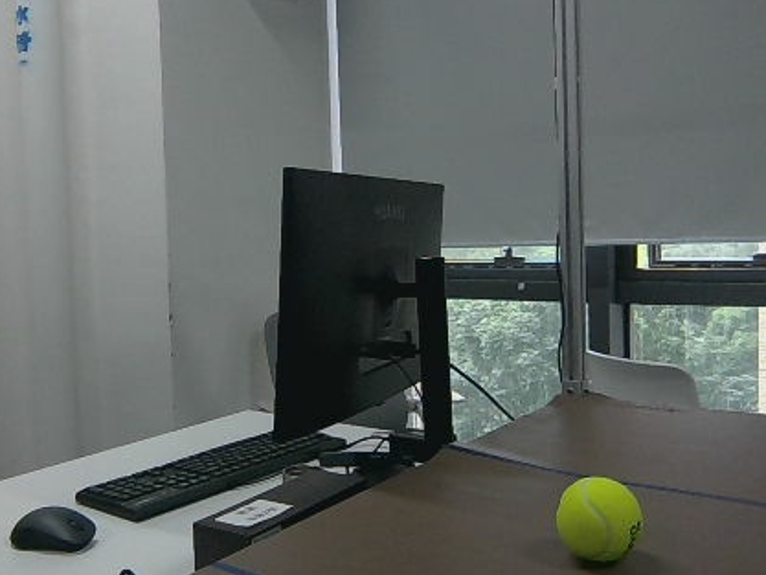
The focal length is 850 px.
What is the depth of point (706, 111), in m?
2.374
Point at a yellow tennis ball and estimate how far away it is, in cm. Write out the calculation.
Position in the image: (597, 515)
Edges: (557, 518), (642, 518)
Size in the image = 642 - 557 = 85 px
Actual size ~ 6.6 cm
Depth = focal length * actual size / size in the image = 850 * 6.6 / 85 = 66.0 cm
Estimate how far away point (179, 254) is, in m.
2.355
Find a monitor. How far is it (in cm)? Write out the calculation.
Position in the image: (360, 272)
Edges: (364, 408), (372, 177)
Size in the image = sqrt((372 - 364)**2 + (408 - 177)**2) = 231 px
Actual size ~ 31.0 cm
Depth = focal length * actual size / size in the image = 850 * 31.0 / 231 = 114.1 cm
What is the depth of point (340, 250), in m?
1.058
